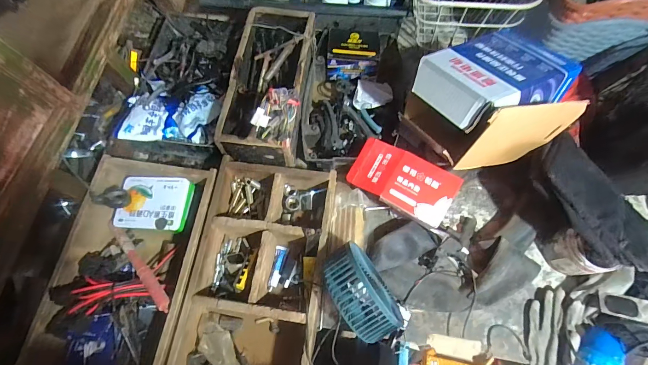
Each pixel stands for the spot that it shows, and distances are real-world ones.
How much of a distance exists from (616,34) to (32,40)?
1.21 metres

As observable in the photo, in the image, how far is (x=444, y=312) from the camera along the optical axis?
2.197 feet

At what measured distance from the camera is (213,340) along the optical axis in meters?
0.62

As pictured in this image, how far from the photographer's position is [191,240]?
0.62 meters

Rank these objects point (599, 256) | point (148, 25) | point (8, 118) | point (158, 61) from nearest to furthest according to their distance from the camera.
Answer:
point (8, 118) → point (599, 256) → point (158, 61) → point (148, 25)

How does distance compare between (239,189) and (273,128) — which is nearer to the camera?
(273,128)

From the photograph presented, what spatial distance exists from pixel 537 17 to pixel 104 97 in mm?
997

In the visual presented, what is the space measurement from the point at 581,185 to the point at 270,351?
683 millimetres

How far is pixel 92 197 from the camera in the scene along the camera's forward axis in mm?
650

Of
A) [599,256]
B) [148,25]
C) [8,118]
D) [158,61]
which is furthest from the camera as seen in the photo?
[148,25]

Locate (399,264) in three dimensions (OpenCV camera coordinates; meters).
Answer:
(0.154, 0.167, 0.670)

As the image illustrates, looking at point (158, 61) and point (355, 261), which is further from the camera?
point (158, 61)

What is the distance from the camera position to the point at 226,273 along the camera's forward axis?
26.61 inches

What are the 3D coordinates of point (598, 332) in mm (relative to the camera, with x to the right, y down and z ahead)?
(521, 283, 620)

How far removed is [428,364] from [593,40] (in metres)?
0.71

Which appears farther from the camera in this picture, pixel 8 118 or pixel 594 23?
pixel 594 23

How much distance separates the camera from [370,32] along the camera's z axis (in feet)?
2.75

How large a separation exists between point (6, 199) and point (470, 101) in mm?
761

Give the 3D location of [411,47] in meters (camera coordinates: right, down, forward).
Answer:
(0.242, -0.372, 0.905)

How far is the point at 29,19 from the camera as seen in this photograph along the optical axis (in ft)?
2.42

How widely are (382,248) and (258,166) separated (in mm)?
306

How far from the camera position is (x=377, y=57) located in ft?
2.60

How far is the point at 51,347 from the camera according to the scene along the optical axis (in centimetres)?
59.0
